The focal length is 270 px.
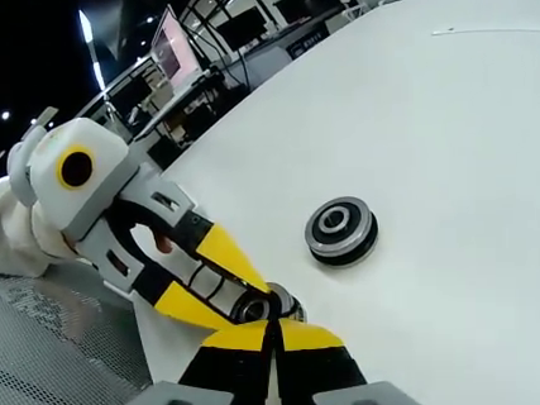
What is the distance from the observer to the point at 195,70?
27.12 inches

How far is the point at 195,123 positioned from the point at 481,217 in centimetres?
395.4

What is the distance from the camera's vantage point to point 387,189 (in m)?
0.169

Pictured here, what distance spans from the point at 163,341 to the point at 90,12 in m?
1.036

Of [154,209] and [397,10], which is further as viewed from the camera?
[397,10]

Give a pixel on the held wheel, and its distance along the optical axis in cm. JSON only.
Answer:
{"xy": [264, 308], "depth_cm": 13.3}

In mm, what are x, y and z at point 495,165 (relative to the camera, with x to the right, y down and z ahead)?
(141, -22, 123)

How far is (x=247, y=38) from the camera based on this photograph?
93.23 inches

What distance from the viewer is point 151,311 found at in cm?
22.3

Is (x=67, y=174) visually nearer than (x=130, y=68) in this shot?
Yes

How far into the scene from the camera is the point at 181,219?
155mm

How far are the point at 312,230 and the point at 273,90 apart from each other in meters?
0.469

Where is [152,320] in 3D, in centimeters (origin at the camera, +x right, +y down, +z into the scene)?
(-10.7, 10.9, 21.2)

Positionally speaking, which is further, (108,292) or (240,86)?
(240,86)

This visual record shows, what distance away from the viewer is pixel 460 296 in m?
0.094

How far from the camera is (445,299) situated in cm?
9.8

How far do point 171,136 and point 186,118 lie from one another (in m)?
0.437

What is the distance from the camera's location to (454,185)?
5.35 inches
